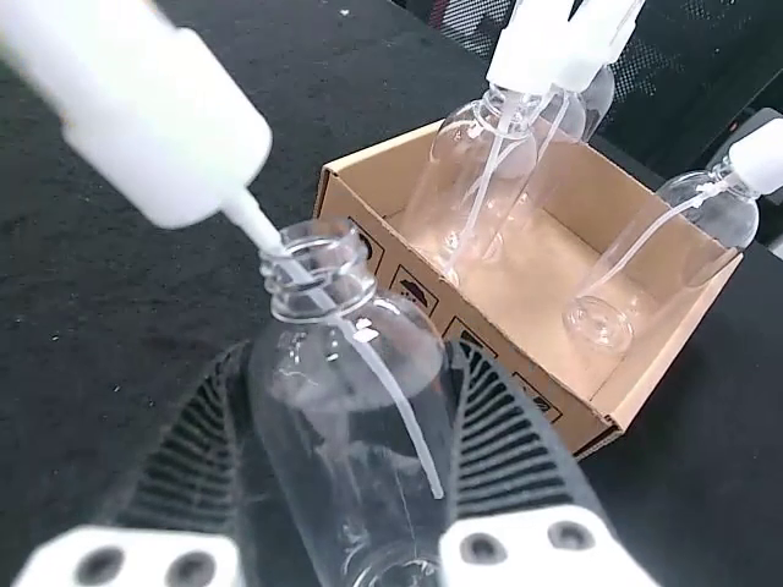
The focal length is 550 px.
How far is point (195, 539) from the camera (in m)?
0.078
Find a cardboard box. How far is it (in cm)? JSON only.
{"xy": [558, 232], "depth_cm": 33.0}
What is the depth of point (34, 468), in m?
0.184
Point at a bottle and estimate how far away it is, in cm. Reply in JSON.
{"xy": [700, 223], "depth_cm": 22.8}
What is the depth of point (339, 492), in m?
0.116
